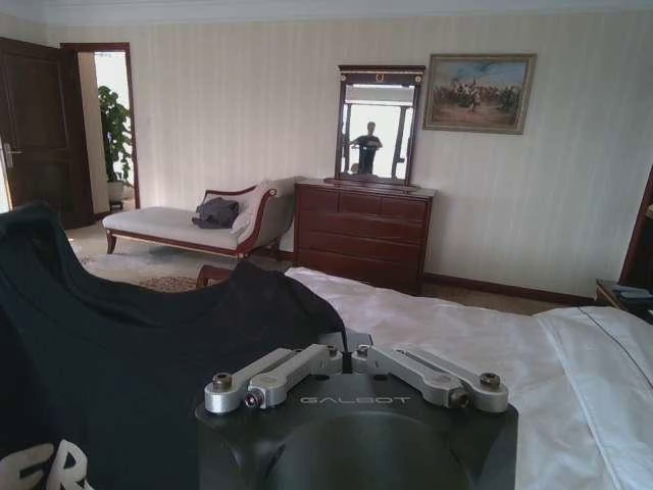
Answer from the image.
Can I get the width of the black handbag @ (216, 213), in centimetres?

29.2

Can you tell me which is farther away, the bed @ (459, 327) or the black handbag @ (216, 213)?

black handbag

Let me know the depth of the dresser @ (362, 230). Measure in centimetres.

336.6

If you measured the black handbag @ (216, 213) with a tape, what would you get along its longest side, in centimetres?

41.6

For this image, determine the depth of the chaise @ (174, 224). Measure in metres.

3.802

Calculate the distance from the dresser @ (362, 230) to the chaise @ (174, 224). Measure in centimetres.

179.7

